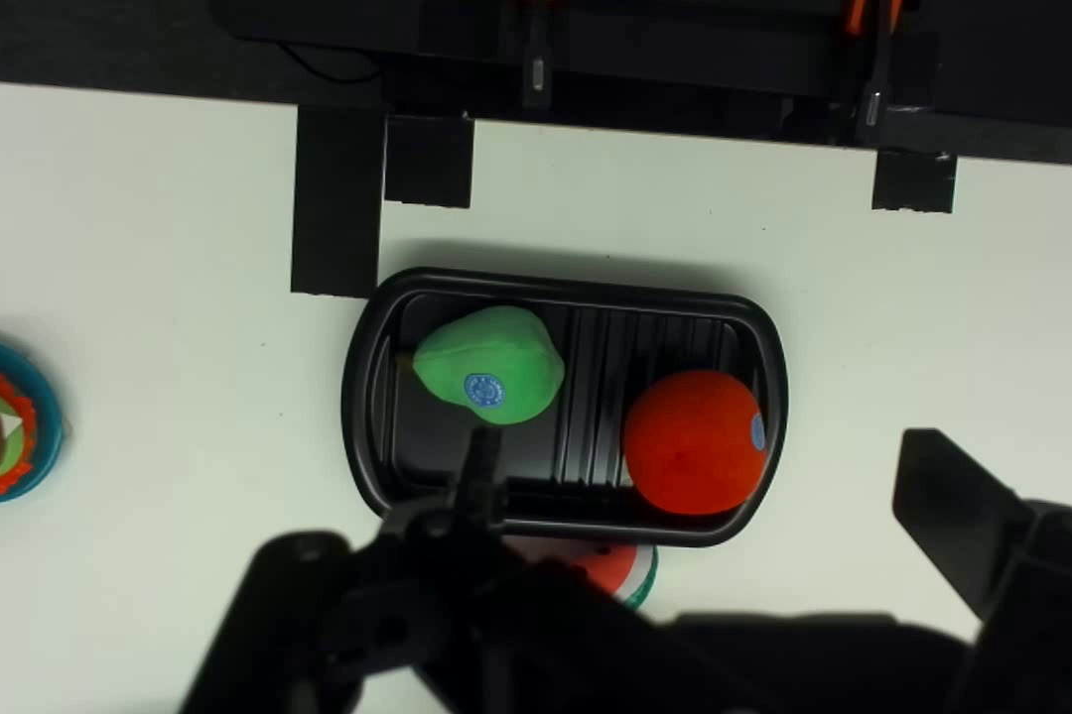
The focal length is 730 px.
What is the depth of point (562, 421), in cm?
45.0
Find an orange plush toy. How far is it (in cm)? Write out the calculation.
Pixel: (693, 424)
Edge pixels: (690, 370), (697, 514)
Size in pixels = sqrt((697 - 690)^2 + (514 - 370)^2) = 144 px
True size: about 7.8 cm
Distance from the camera = focal length * true size / size in pixels = 730 * 7.8 / 144 = 39.5 cm
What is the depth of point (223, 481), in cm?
45.0
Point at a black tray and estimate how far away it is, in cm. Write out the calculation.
Pixel: (635, 333)
Edge pixels: (551, 536), (575, 282)
Size in pixels = sqrt((575 - 551)^2 + (536 - 282)^2) = 255 px
True size: about 15.2 cm
Distance from the camera = focal length * true size / size in pixels = 730 * 15.2 / 255 = 43.5 cm
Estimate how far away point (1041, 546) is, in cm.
10.8
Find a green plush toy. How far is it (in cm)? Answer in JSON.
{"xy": [485, 360], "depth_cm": 38.2}
